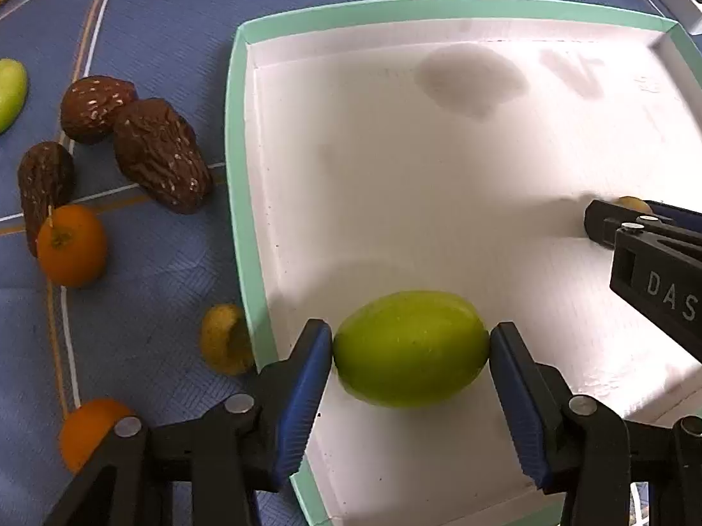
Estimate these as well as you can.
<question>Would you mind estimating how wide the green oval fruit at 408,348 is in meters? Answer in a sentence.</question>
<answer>Edge to edge, the green oval fruit at 408,348 spans 0.047 metres.</answer>
